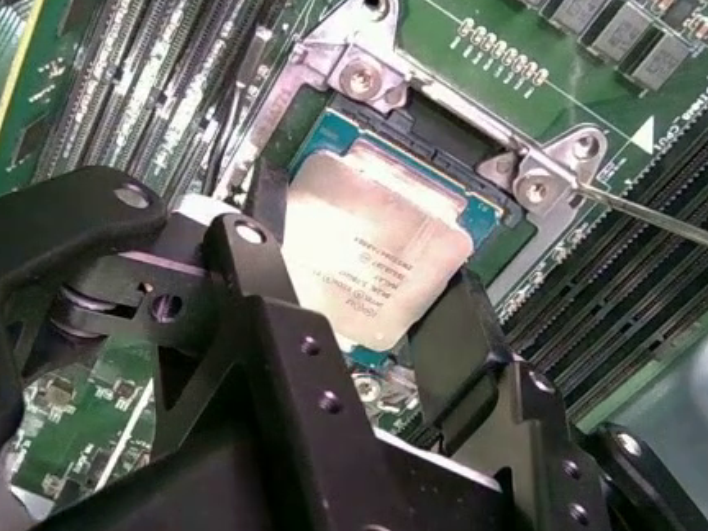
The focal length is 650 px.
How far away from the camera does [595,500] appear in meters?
0.094

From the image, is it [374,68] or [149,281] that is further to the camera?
[374,68]

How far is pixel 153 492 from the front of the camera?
6.4 cm

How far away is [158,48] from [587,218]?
10.6 cm

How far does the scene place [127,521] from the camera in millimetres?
59

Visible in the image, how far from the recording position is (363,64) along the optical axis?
133 millimetres

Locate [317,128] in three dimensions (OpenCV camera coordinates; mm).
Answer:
(-8, -30, 142)

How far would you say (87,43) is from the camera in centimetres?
13.5

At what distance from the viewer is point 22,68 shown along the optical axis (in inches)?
4.28

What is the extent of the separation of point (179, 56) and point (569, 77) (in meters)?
0.083

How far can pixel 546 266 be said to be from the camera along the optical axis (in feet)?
0.543

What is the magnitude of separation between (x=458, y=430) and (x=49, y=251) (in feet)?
0.273

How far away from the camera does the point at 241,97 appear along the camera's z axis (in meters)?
0.143

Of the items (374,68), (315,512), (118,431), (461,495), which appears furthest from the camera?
(118,431)

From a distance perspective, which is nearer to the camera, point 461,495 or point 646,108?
point 461,495

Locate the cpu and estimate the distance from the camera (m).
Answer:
(371, 256), 0.152 m

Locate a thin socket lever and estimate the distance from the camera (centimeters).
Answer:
(707, 240), 11.4 centimeters

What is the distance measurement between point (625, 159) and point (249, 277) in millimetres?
96

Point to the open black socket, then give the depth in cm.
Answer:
[441,143], 15.0 cm

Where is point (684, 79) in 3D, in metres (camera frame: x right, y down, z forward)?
(0.070, -0.039, 0.143)
